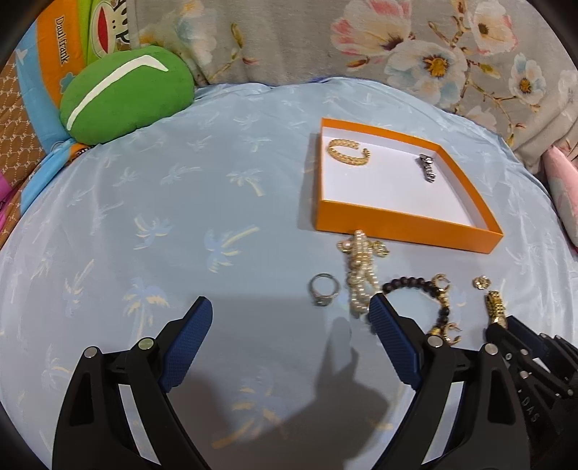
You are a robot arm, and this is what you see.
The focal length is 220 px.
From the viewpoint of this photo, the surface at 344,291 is 14.8 cm away.
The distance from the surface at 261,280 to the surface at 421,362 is 11.4 cm.
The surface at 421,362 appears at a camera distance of 6.0 cm.
